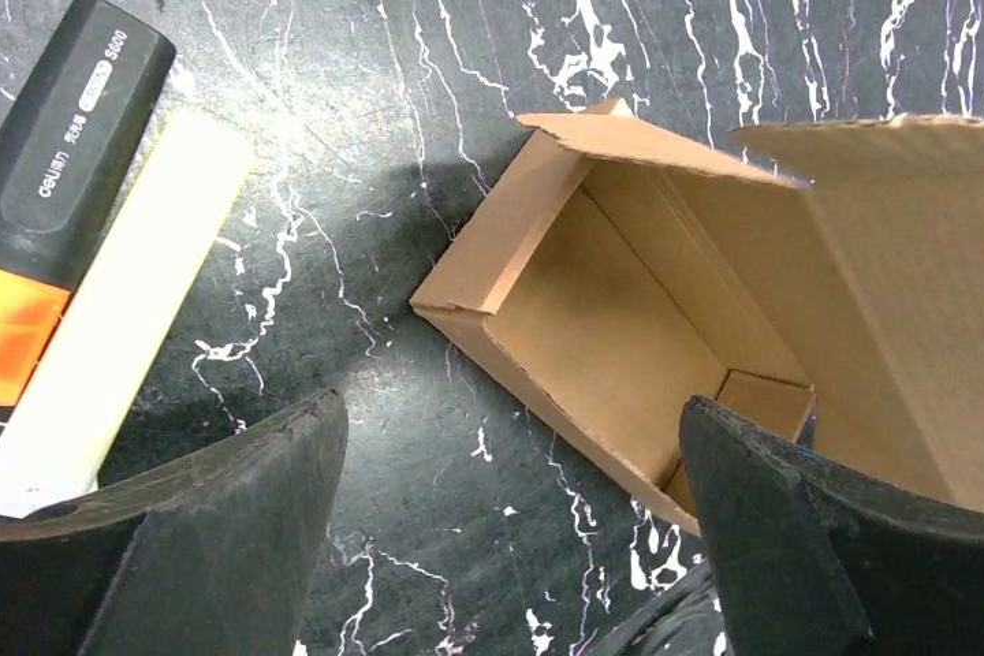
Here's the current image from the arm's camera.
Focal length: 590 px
Is the gripper currently to the right of the box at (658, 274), so that it must move left? -> no
The box: how far in front of the fingers, along the direction the hand points? In centimetres, please. -> 11.8
The pale yellow stick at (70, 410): left or right of the hand? -> left
how far in front of the tool tip is the orange-tipped black marker, along the approach
In centimetres, please. -> 3.2
distance left right from fingers to the orange-tipped black marker? In centimetres, please. Positive means right. -> -11.8
